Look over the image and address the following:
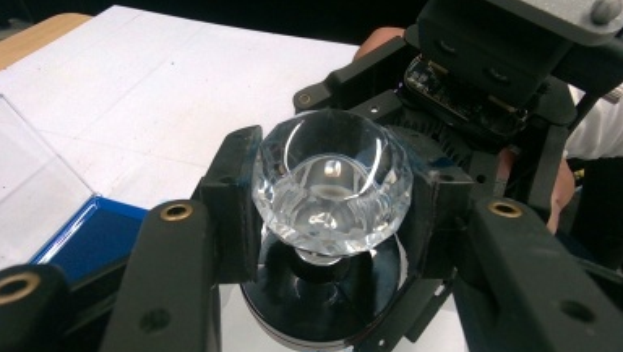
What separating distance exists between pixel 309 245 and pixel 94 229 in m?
0.207

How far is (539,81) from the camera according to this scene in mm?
100

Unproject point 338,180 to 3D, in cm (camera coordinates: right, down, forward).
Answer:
(0.6, 0.1, 8.3)

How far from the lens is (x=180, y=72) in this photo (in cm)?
40.9

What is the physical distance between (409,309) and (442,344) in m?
0.124

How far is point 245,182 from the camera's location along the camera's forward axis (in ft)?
0.268

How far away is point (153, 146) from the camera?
0.316 metres

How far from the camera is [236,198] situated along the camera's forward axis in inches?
3.09

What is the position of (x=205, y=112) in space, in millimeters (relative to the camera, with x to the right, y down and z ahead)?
(-108, -64, 357)

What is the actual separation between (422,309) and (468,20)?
3.56 inches

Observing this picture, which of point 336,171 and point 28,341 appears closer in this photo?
point 28,341

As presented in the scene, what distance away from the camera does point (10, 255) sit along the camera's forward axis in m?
0.229

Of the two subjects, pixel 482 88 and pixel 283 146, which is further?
pixel 482 88

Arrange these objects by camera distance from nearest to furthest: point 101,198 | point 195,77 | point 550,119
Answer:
point 550,119 < point 101,198 < point 195,77

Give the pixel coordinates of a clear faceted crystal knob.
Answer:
[330, 185]

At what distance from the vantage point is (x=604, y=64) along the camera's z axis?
0.315 feet

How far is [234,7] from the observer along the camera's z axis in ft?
2.488

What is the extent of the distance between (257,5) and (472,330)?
2.567ft
